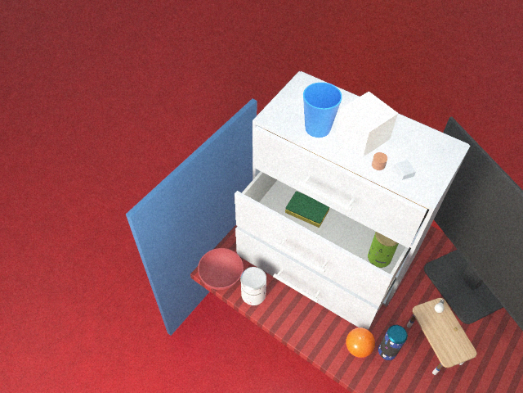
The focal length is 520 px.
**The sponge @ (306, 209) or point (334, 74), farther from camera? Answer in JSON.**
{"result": "point (334, 74)"}

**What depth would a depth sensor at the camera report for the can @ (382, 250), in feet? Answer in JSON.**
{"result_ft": 4.5}

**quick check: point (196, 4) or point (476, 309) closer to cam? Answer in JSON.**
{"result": "point (476, 309)"}

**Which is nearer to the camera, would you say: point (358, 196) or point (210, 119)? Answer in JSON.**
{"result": "point (358, 196)"}

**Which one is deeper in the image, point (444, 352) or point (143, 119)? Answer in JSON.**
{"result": "point (143, 119)"}

